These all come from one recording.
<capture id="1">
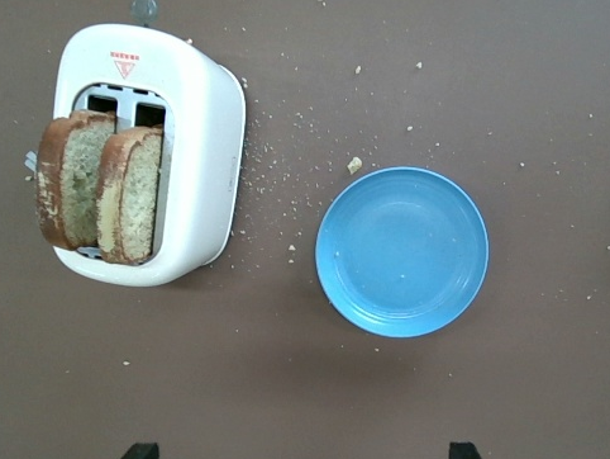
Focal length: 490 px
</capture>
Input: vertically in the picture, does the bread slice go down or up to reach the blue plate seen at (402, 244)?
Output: down
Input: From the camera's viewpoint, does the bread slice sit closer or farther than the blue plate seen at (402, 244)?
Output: closer
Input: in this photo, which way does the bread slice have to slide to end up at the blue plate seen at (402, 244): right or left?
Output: right
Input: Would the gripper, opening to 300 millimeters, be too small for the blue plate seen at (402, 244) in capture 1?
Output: no
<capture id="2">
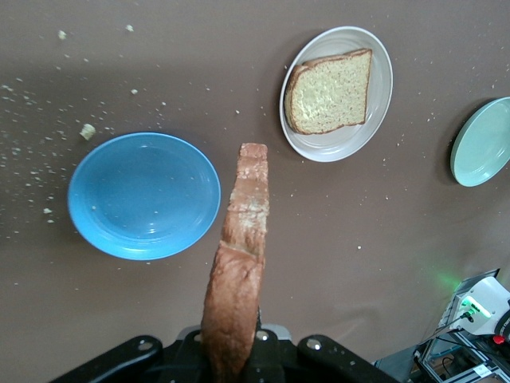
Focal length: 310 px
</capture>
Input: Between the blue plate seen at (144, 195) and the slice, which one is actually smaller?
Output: slice
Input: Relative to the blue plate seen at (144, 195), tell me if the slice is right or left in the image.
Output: right
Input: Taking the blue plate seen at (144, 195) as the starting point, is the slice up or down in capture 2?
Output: up
